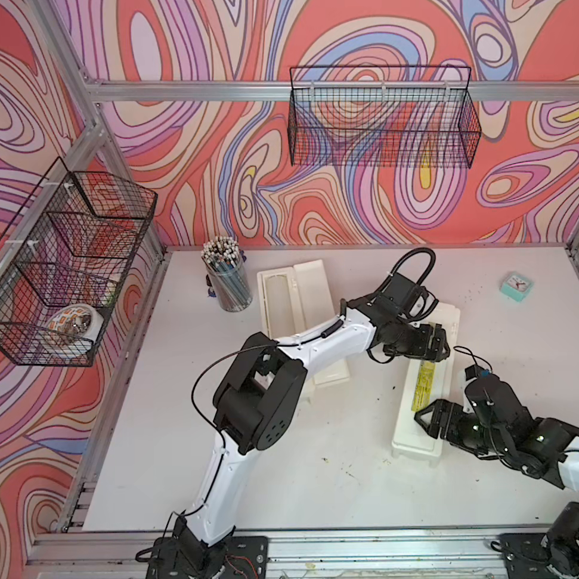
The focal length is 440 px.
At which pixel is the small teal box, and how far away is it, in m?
(516, 287), 1.112 m
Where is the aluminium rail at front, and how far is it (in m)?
(318, 576), 0.742 m
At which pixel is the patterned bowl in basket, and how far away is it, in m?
(74, 327), 0.719 m
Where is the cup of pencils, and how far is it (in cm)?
(223, 258), 95.5 cm
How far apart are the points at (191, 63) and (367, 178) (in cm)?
46.4
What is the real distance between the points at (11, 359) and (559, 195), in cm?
122.7
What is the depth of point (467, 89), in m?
0.887
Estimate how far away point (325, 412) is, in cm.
91.7
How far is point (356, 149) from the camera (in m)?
1.052
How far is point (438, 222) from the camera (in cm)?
121.6
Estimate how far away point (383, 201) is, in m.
1.161
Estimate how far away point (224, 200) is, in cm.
114.8
